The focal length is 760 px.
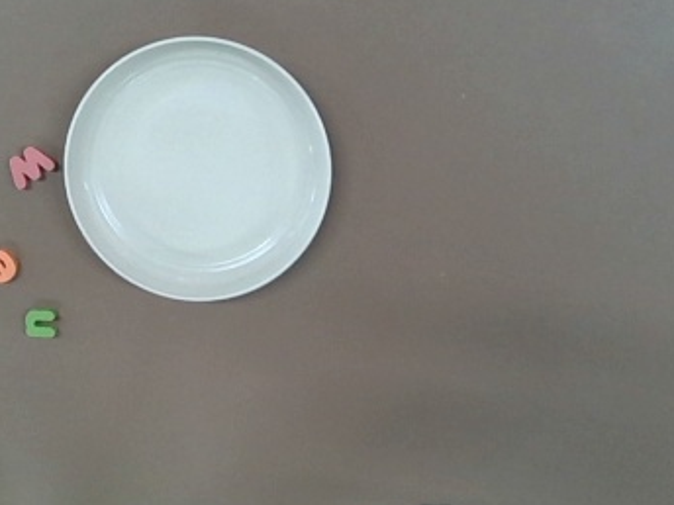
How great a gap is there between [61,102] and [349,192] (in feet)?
0.758

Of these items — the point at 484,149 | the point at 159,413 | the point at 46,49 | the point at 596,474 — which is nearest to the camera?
the point at 46,49

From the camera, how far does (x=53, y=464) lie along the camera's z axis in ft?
2.095

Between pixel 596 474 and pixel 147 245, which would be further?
pixel 596 474

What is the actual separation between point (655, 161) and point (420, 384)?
25.2 centimetres

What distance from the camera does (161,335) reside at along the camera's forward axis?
614 millimetres

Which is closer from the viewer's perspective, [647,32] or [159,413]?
[647,32]

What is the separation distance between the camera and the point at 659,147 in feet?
1.979

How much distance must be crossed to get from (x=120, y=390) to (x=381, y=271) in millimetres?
239

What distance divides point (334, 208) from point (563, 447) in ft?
0.943

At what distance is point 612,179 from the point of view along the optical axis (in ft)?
1.991

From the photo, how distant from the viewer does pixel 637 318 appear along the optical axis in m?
0.640

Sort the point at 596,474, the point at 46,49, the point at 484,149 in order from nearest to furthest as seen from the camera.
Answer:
the point at 46,49 → the point at 484,149 → the point at 596,474

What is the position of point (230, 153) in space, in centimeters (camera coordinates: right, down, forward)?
(-8.2, -7.5, 57.2)

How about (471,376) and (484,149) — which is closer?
(484,149)

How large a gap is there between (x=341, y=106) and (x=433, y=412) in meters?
0.267

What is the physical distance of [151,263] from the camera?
584 millimetres

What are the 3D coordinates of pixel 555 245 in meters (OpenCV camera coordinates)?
(0.170, -0.005, 0.618)

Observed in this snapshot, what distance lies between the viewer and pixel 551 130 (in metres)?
0.593

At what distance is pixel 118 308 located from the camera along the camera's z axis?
604 mm

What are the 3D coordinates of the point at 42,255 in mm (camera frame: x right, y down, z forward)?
(-237, 2, 587)

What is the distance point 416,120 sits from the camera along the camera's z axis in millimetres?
582

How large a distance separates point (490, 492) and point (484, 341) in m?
0.141
